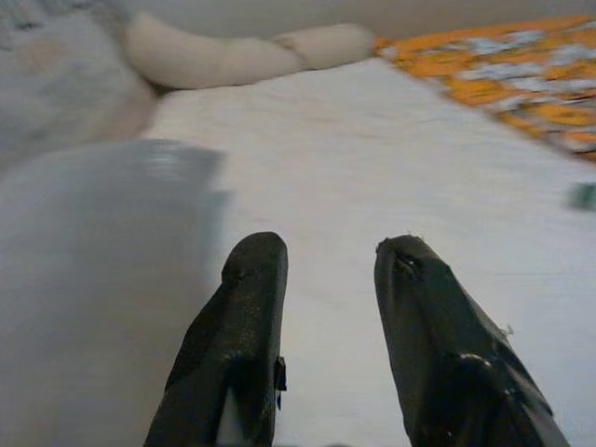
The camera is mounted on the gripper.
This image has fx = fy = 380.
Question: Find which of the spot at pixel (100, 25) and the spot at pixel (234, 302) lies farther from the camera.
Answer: The spot at pixel (100, 25)

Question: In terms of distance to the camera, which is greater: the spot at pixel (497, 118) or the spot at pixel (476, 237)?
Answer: The spot at pixel (497, 118)

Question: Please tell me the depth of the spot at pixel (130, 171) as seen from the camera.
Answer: 37.5 centimeters

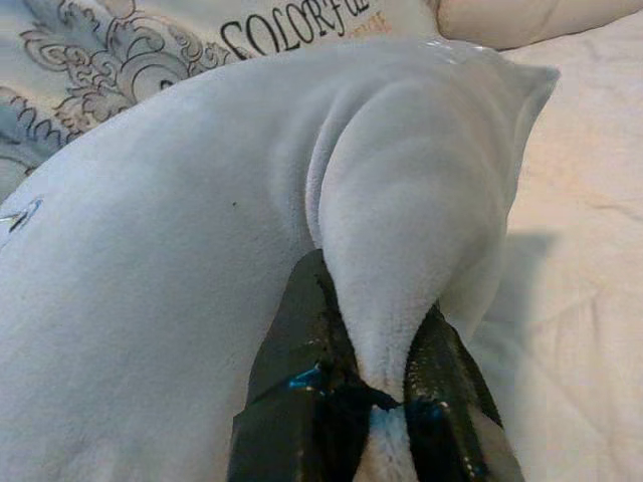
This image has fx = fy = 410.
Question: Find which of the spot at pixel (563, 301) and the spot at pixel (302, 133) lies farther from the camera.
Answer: The spot at pixel (563, 301)

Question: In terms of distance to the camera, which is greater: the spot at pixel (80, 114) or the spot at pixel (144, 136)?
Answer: The spot at pixel (80, 114)

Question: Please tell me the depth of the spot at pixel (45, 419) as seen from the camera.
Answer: 7.8 centimeters

